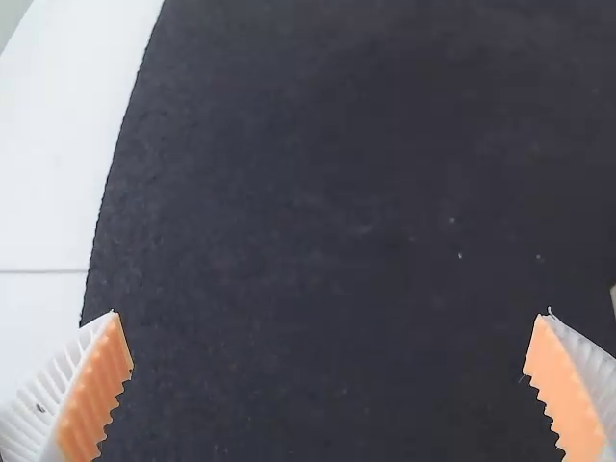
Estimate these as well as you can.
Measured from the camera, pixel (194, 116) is 46.2 centimeters away.
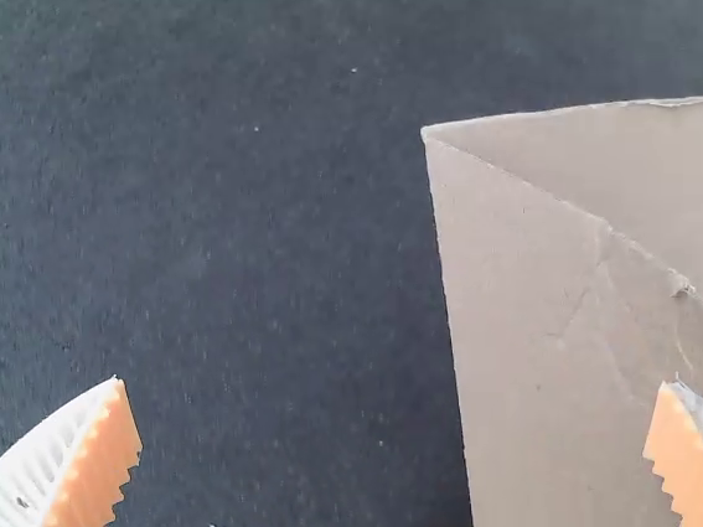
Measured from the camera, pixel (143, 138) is 29.8 centimeters away.
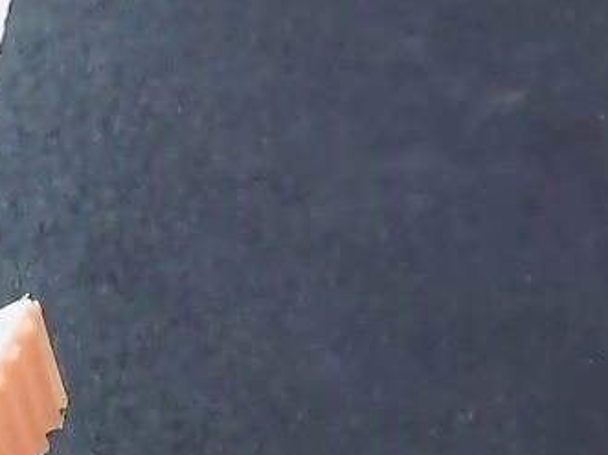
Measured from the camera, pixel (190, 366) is 35.8 centimeters away.
